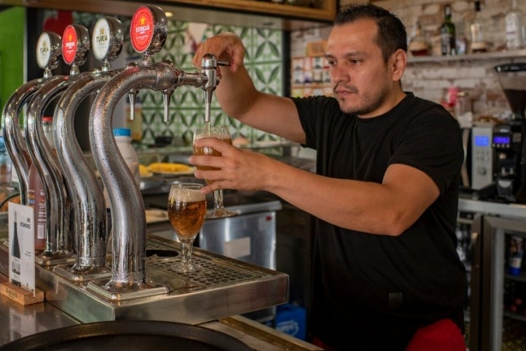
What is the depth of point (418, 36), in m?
4.691
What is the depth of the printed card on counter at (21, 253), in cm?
136.4
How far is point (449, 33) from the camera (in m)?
4.449
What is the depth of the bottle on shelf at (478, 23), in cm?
428.9
